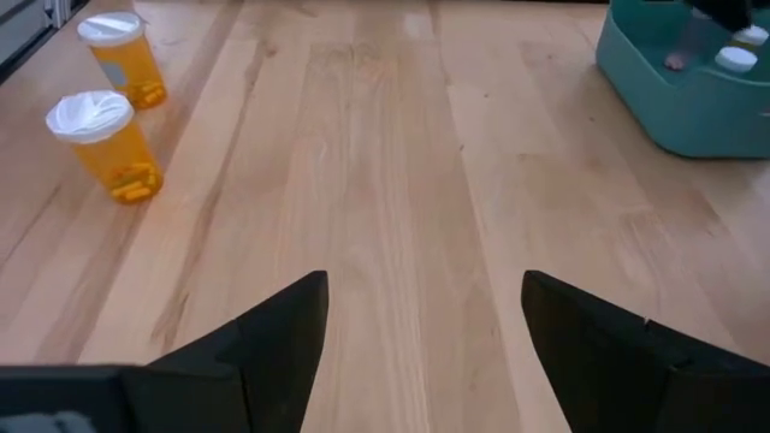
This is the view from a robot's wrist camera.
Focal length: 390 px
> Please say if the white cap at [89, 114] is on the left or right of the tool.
Going by the photo, left.
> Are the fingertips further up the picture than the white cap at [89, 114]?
No.
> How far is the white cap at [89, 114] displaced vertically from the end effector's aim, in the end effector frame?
I'd say 3.2 cm up.
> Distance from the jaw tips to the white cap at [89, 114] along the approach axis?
Estimated 14.6 cm.
